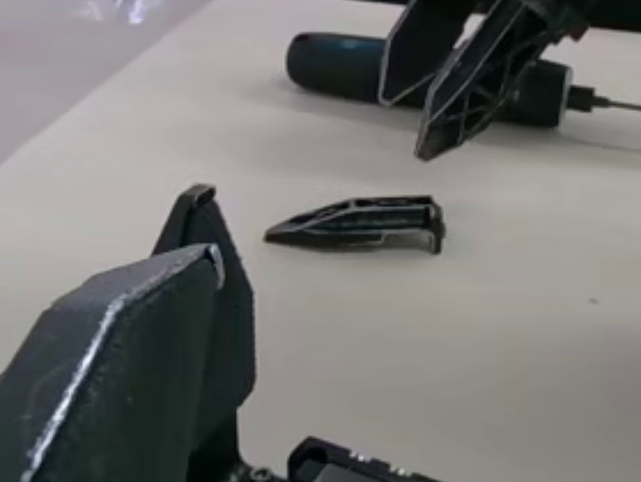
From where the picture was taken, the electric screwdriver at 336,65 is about 55.4 centimeters away.
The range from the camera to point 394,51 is 38.7 centimeters.
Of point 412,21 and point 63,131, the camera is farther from point 63,131.
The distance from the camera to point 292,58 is 56.5 centimeters.
